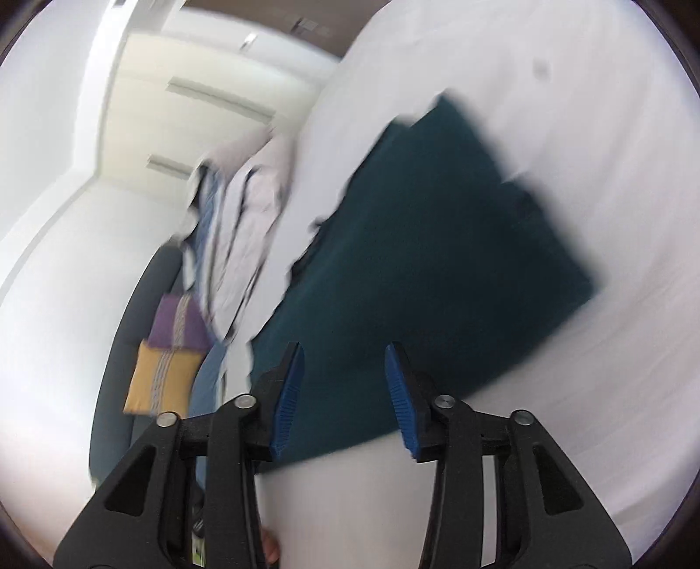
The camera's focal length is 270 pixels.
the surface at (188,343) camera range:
127.0cm
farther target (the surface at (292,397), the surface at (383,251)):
the surface at (383,251)
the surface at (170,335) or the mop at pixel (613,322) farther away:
not in this picture
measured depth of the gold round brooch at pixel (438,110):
gold round brooch not found
